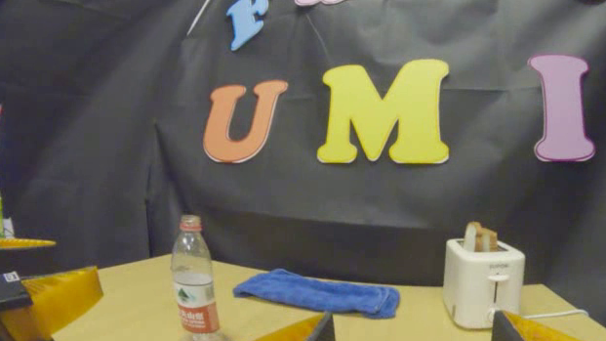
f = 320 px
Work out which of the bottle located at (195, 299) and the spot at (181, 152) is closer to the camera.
the bottle located at (195, 299)

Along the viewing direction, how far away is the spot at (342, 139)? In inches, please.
~32.9 in

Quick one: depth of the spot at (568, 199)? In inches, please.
~19.8 in

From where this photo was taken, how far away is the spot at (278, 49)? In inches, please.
~40.9 in

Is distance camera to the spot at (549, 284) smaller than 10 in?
no

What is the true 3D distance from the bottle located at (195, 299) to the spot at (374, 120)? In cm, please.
~63.5 cm

